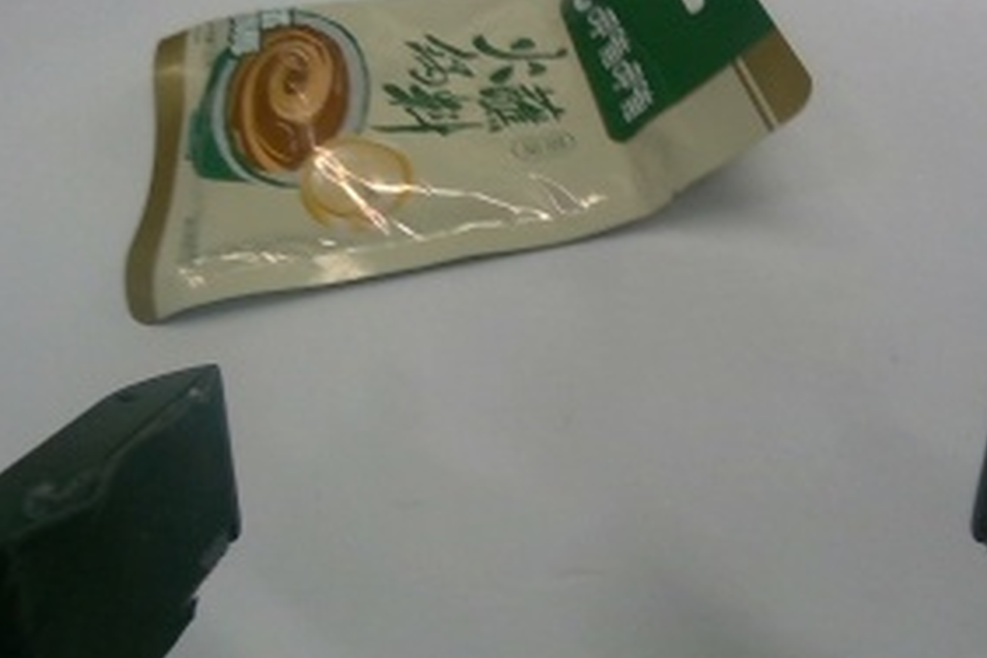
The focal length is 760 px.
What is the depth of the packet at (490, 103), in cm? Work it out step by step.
Physical size ≈ 17.7 cm
Endpoints: (147, 196), (776, 27)
Size in the image = √((776 - 147)² + (196 - 27)²) = 651 px
Depth = focal length × physical size / size in the image = 760 × 17.7 / 651 = 20.7 cm
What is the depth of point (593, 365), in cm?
17.5
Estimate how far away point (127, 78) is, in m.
0.259
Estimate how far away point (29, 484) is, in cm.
6.3
